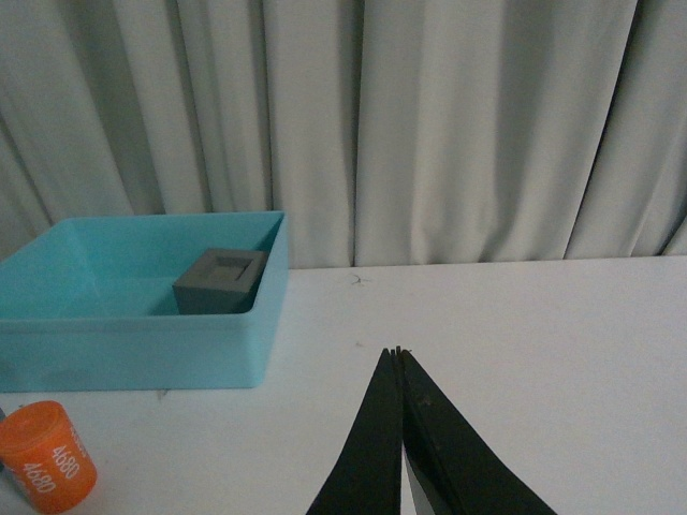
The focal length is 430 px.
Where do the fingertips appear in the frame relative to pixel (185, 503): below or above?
Above
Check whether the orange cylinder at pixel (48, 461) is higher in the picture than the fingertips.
No
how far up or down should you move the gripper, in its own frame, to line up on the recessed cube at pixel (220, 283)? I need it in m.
Down 0.187 metres
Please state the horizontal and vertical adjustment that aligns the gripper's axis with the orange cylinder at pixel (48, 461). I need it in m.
Left 0.231 metres; down 0.220 metres
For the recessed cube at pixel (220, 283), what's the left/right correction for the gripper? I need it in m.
Left 0.145 metres
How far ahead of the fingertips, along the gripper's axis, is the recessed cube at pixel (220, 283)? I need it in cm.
32.1 centimetres
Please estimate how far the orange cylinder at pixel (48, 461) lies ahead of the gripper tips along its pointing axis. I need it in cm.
12.4 centimetres
